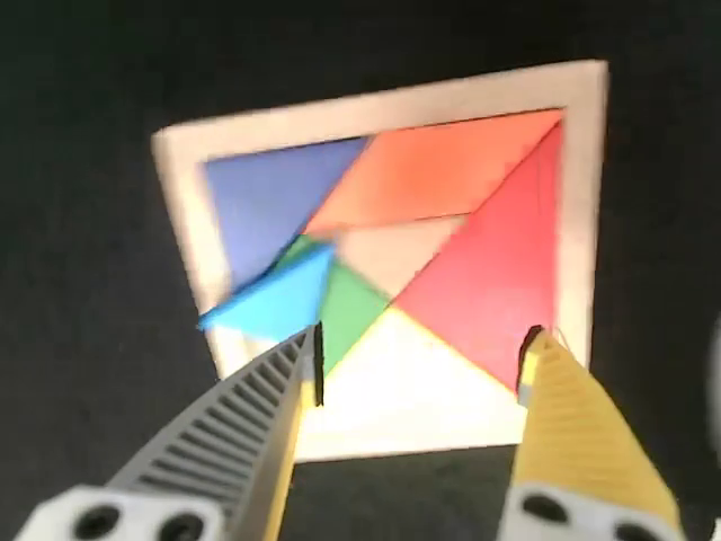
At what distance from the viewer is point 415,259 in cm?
15.5

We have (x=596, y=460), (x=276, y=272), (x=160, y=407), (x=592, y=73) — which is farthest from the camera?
(x=160, y=407)

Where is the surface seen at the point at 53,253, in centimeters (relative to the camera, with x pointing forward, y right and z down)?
(16.6, -9.5, -0.4)

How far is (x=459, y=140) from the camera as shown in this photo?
141 mm

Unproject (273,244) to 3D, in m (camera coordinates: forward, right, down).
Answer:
(0.157, -0.023, -0.006)

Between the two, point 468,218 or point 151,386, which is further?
point 151,386

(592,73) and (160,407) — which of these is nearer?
(592,73)

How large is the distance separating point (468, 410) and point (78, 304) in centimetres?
13.7

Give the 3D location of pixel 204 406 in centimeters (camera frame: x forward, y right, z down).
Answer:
(9.7, -2.7, 2.7)

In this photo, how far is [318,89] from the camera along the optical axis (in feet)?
0.46

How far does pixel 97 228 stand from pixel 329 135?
0.08m

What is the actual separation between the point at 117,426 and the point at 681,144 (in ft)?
0.68

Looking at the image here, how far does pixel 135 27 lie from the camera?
0.14 metres

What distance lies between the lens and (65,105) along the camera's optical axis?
147 millimetres

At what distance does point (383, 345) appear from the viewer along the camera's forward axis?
0.17 m

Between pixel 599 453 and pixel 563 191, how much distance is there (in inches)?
3.16

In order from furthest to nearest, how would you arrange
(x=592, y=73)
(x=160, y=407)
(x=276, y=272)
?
(x=160, y=407) > (x=276, y=272) > (x=592, y=73)

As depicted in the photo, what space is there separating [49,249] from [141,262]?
0.03 meters

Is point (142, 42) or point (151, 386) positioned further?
point (151, 386)

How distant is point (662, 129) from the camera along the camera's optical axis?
5.42 inches

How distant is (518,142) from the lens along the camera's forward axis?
0.458 feet

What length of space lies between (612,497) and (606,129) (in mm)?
100

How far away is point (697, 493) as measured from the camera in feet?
0.61
